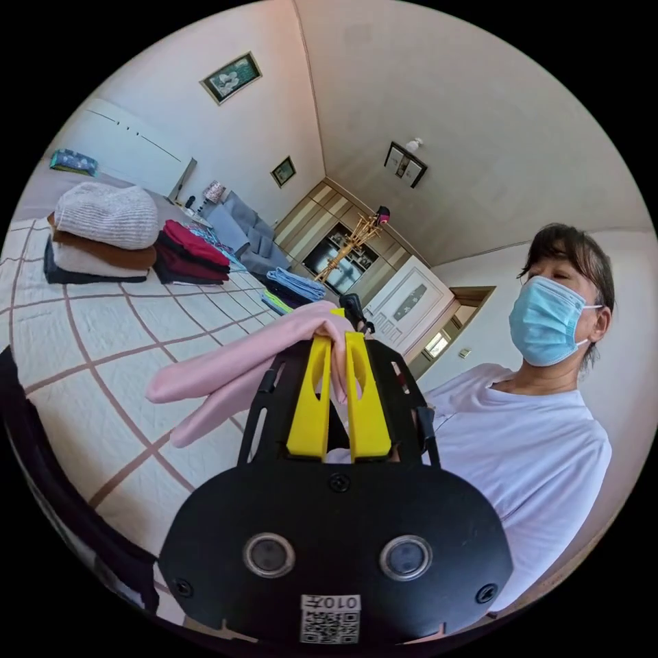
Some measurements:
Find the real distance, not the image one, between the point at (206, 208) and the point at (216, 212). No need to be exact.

~0.2 m

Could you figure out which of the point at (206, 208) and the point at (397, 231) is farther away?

The point at (397, 231)

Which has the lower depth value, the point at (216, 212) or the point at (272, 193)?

The point at (216, 212)

